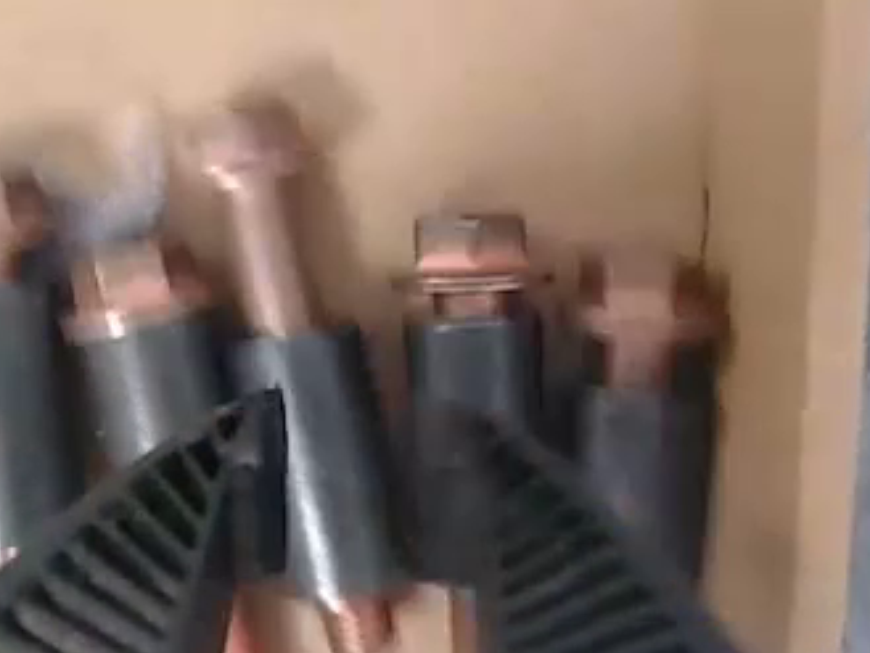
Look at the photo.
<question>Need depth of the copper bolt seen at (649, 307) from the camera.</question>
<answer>16 cm</answer>
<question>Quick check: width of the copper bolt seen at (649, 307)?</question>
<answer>2 cm</answer>
